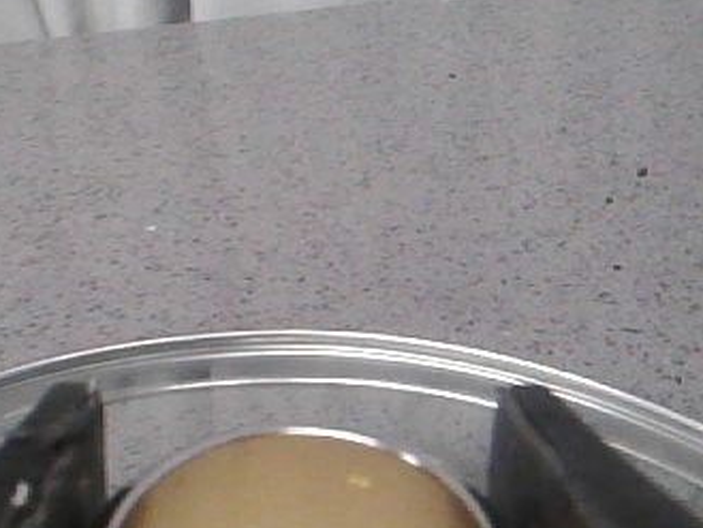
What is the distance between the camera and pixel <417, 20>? About 54.3 cm
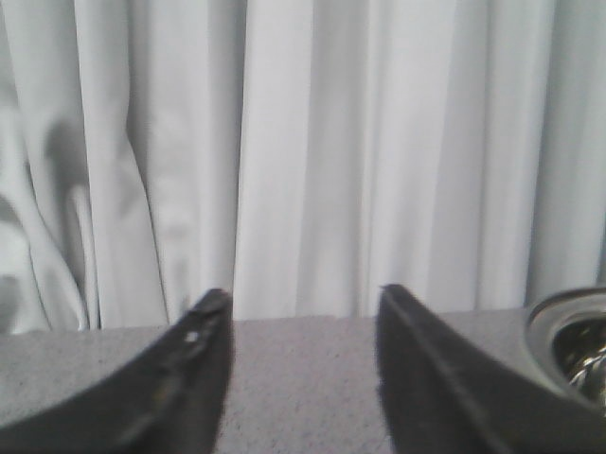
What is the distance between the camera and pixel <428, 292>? About 63.0 cm
